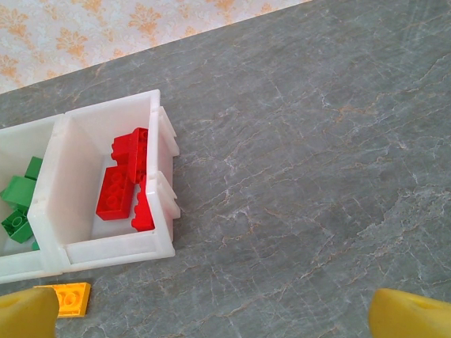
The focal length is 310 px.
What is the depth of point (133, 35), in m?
0.560
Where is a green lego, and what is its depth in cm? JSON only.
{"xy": [16, 225], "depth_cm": 36.8}
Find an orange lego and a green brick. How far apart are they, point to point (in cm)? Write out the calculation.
Orange lego: at (72, 294), depth ≈ 31.2 cm
Green brick: at (30, 170), depth ≈ 39.9 cm
Gap across the image ≈ 16.2 cm
Depth gap = 39.9 - 31.2 = 8.7 cm
Straight-line distance = sqrt(gap across the image^2 + depth gap^2) = sqrt(16.2^2 + 8.7^2) = 18.4 cm
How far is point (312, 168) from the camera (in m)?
0.339
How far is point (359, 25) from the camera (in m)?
0.452
